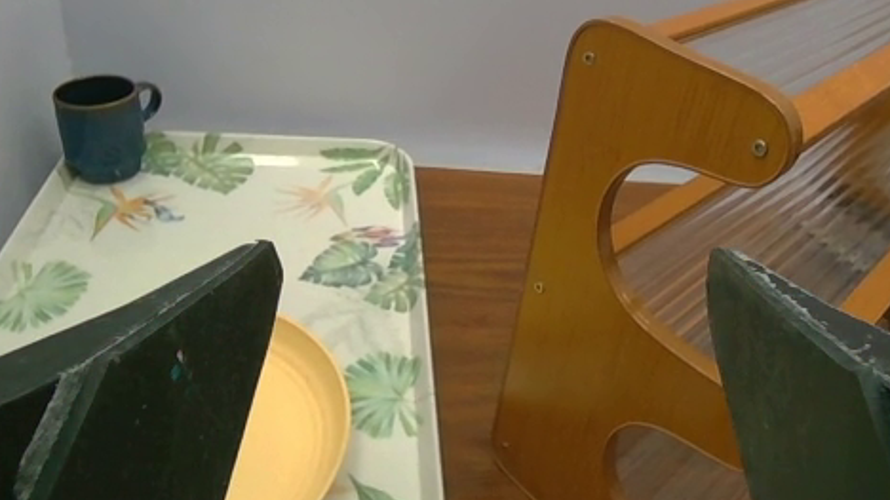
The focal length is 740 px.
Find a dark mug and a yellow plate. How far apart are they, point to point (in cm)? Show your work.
Dark mug: at (103, 113), depth ~ 60.5 cm
Yellow plate: at (297, 432), depth ~ 45.6 cm
Offset across the image ~ 29.1 cm
Depth offset = 60.5 - 45.6 = 14.9 cm
Straight-line distance = sqrt(offset across the image**2 + depth offset**2) = sqrt(29.1**2 + 14.9**2) = 32.7 cm
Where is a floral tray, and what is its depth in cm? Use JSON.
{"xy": [335, 202], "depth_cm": 66.9}
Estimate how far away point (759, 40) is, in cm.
37.2
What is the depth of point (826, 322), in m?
0.10
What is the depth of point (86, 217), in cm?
60.0
